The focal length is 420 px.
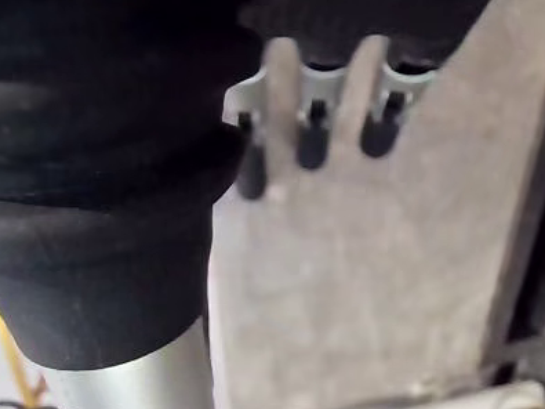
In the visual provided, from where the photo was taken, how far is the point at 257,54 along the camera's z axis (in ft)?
0.215

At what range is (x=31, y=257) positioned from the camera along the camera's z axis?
6.1cm

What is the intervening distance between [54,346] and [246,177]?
85 millimetres

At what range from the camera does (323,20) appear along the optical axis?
70 mm

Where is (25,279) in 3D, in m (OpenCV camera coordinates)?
(-0.038, 0.012, 0.065)

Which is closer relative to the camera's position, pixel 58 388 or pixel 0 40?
pixel 0 40

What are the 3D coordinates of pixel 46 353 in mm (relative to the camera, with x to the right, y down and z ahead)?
(-41, 27, 75)

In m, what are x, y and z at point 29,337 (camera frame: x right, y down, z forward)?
(-0.043, 0.024, 0.074)

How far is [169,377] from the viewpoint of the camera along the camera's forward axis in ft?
0.268

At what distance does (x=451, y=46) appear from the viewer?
8.4 cm

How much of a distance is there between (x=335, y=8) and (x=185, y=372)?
73 millimetres

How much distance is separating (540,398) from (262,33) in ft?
3.386

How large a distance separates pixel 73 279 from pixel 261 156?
0.281 ft

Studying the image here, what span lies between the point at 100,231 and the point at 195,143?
19mm

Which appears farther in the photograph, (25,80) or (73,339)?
(73,339)

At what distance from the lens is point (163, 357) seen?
7.9cm

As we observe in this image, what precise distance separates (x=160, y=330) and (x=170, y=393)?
0.016 meters

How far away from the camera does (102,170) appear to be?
0.191ft

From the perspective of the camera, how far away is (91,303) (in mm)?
70

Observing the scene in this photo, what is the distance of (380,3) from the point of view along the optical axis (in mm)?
67
